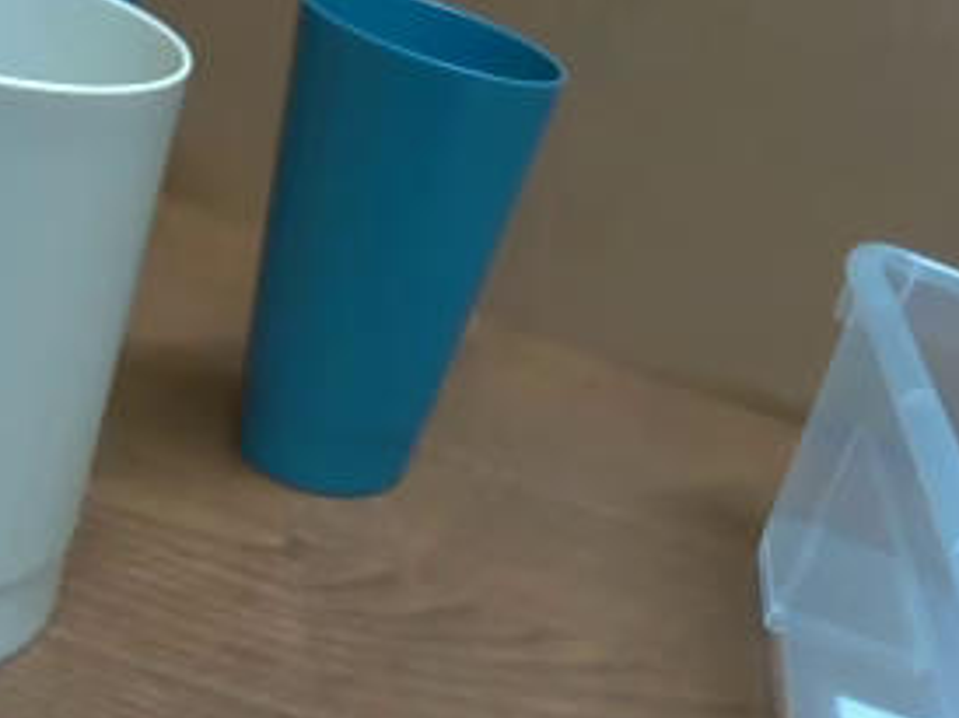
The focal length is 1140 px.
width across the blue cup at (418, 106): 7.5 cm.
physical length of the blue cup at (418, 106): 18.0 cm.
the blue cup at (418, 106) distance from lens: 34.0 cm.
